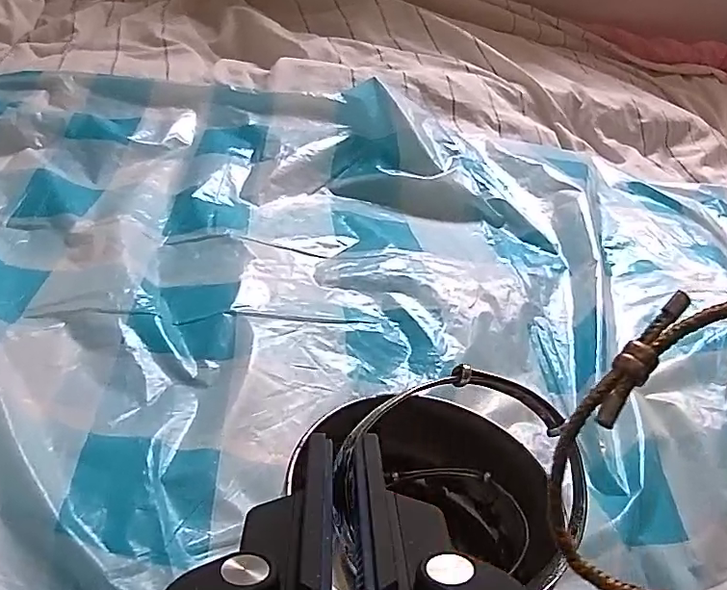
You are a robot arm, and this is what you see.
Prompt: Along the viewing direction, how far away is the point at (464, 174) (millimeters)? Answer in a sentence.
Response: The estimated depth of the point at (464, 174) from the camera is 468mm.

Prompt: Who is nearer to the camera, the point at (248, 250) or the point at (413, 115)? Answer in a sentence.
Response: When the point at (248, 250) and the point at (413, 115) are compared by distance to the camera, the closer is the point at (248, 250).

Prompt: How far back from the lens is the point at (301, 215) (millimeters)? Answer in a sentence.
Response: The point at (301, 215) appears at a camera distance of 403mm.

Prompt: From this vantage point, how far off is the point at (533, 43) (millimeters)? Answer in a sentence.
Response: The camera is separated from the point at (533, 43) by 910mm.

